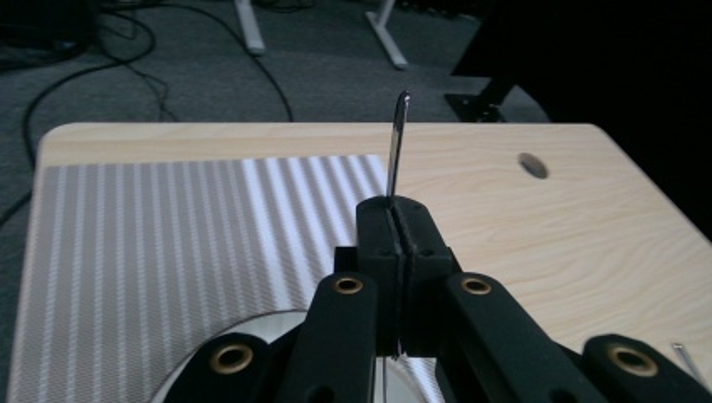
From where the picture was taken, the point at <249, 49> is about 157.0 centimeters away.
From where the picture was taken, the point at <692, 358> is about 39.0 centimeters away.
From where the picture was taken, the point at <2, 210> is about 87.1 centimeters away.
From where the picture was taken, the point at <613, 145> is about 63.4 centimeters away.
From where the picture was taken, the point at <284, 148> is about 38.0 centimeters away.
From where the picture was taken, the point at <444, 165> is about 44.8 centimeters away.
